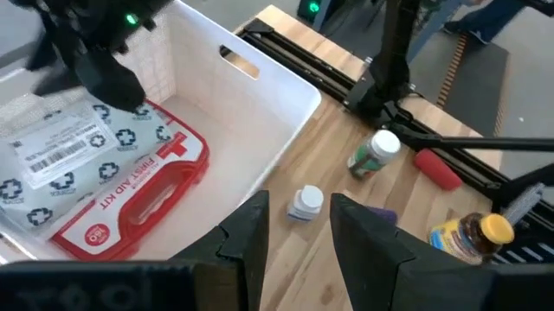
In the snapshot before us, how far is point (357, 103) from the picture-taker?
2.229ft

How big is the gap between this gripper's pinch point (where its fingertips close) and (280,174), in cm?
46.2

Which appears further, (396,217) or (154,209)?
(396,217)

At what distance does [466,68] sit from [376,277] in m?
2.849

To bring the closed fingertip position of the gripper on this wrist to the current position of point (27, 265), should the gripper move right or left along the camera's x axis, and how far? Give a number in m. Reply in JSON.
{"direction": "left", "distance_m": 0.044}

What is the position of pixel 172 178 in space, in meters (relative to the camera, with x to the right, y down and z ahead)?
(-0.169, 0.033, 0.444)

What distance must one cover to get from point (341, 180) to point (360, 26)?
1.947 metres

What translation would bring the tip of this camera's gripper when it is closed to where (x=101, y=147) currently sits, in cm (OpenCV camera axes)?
(-23.4, -3.2, 24.2)

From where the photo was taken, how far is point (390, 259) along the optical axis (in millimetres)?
60

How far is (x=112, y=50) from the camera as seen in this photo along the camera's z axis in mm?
286

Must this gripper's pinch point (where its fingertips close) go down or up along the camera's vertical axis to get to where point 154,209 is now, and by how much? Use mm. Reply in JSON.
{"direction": "down", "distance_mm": 60}

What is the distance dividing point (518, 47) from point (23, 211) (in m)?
3.672

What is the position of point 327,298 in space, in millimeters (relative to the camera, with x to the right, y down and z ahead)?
(83, 242, 479)

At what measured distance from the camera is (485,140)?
22.90 inches

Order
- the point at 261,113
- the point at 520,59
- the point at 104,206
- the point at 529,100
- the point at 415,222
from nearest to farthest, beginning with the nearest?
the point at 104,206, the point at 261,113, the point at 415,222, the point at 529,100, the point at 520,59

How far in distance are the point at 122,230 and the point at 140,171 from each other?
0.290ft

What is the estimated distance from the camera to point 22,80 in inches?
12.55

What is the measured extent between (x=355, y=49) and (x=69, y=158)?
200.7 centimetres

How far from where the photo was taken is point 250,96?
0.484 m

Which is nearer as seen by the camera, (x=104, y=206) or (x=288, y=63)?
(x=104, y=206)

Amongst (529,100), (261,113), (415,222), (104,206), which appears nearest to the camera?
(104,206)

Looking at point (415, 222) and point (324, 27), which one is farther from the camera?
point (324, 27)

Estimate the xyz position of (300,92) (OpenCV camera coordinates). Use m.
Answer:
(0.032, -0.098, 0.416)

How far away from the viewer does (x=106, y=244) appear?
1.206 ft

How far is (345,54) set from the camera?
78.8 cm

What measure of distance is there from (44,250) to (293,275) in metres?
0.353

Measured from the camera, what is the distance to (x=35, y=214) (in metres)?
0.301
